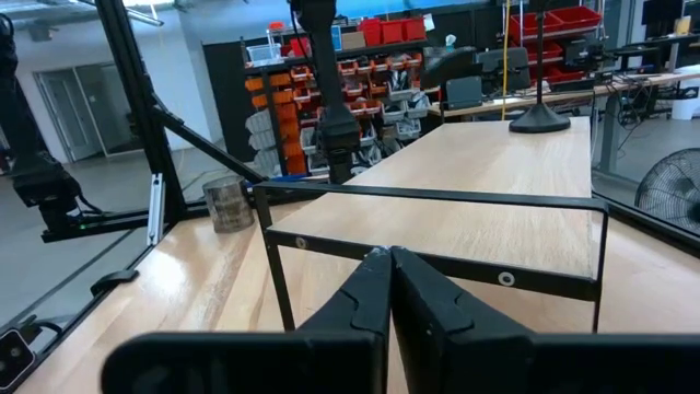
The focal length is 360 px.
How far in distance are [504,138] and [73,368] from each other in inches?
22.28

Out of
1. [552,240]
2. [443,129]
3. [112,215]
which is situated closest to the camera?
[552,240]

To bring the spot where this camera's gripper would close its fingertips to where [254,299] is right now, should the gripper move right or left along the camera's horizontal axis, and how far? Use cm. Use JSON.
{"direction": "left", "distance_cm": 13.9}

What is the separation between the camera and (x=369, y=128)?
2.288 m

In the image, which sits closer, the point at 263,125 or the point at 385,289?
the point at 385,289

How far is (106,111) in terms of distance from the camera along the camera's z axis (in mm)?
4438

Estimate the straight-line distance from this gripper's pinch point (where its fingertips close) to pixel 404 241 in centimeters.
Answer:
11.6

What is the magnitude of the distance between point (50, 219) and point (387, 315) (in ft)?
3.250

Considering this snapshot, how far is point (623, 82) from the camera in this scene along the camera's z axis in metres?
2.172

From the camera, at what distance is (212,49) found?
12.727ft

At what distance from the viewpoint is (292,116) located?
9.529ft

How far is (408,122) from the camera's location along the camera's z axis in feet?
7.460

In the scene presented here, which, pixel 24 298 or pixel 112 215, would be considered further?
pixel 24 298

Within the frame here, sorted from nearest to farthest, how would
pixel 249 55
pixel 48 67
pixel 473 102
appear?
pixel 473 102 → pixel 249 55 → pixel 48 67

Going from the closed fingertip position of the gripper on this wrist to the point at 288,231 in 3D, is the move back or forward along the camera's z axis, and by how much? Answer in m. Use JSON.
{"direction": "forward", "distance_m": 0.148}

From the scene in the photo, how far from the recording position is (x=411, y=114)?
2237mm

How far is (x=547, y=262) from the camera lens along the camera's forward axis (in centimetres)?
17.8

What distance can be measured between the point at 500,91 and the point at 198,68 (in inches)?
147.40

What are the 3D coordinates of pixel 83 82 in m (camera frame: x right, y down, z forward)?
(-3.332, -1.453, 4.299)

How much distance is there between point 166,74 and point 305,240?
5.059 meters

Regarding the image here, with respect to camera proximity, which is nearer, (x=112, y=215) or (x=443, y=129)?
(x=443, y=129)

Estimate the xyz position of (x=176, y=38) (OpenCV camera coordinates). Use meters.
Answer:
(-2.224, -2.032, 4.394)

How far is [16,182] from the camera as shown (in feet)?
2.360

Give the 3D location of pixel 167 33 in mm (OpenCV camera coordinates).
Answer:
(-2321, -2090, 4367)

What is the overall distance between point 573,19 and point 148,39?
4966 millimetres

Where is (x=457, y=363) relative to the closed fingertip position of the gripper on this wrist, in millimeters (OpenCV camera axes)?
(5, 6, -56)

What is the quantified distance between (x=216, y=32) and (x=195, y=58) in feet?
1.404
